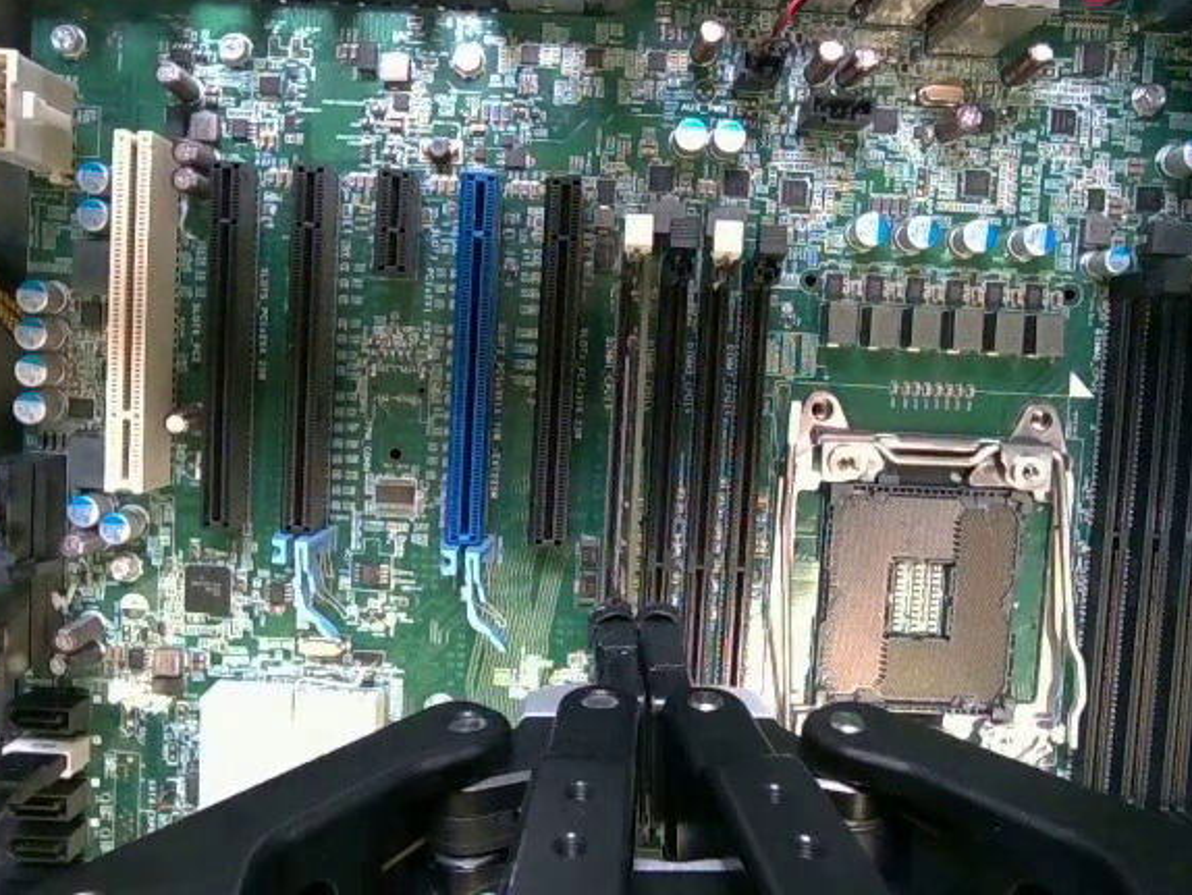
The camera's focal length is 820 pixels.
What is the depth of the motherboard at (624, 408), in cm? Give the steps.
Actual size ≈ 26.7 cm
Edges: (28, 422), (1097, 397)
Apparent size = sqrt((1097 - 28)^2 + (422 - 397)^2) = 1069 px
Depth = focal length * actual size / apparent size = 820 * 26.7 / 1069 = 20.5 cm
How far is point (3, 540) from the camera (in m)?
0.17
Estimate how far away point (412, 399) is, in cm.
20.7
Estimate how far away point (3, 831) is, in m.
0.20
